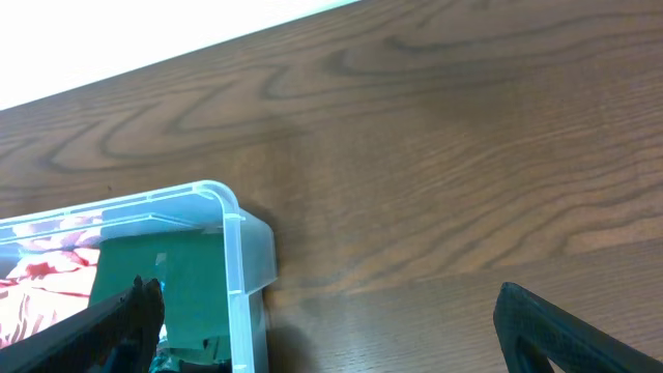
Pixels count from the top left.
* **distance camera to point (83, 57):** 431 millimetres.
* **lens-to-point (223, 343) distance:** 324 millimetres.
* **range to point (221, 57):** 456 millimetres.
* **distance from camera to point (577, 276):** 321 millimetres.
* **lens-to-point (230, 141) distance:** 426 millimetres.
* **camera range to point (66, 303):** 372 millimetres.
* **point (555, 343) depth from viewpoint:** 71 millimetres.
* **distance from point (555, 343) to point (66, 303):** 465 millimetres.
